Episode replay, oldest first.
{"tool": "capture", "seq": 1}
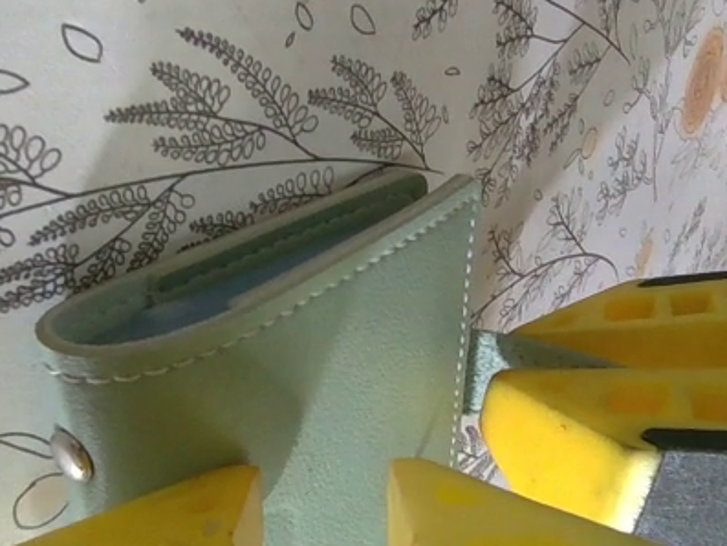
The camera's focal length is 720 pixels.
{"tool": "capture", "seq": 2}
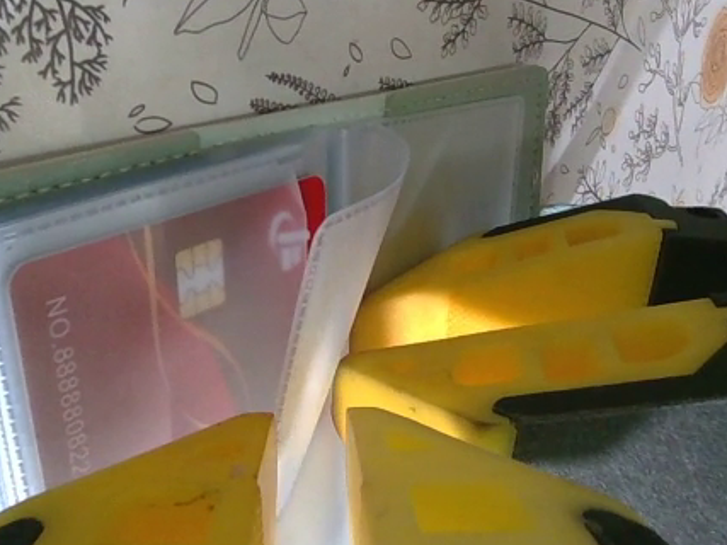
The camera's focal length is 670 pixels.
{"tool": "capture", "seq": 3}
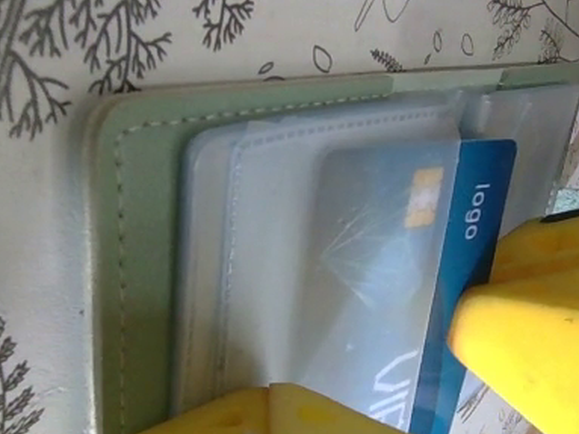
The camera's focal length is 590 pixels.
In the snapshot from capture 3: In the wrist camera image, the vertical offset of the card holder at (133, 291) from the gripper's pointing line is 29 millimeters up.
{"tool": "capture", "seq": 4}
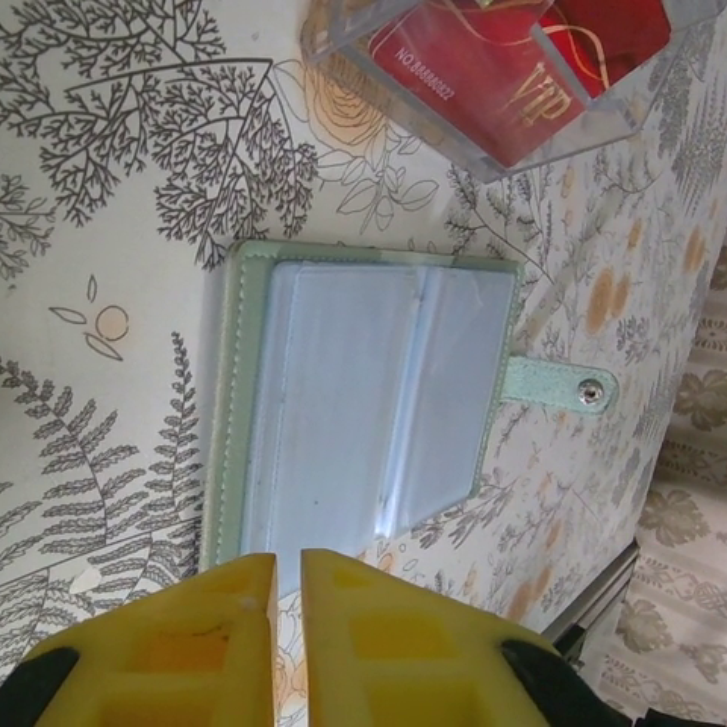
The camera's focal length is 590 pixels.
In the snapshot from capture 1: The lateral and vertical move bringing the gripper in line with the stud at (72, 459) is 30 millimeters to the left and 12 millimeters up.
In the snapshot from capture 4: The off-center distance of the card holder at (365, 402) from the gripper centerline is 23 millimeters to the right.
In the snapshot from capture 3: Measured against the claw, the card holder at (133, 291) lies left.
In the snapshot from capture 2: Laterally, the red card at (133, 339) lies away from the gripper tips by 25 millimeters to the left.
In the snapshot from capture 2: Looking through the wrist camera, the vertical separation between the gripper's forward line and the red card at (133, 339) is 14 millimeters up.
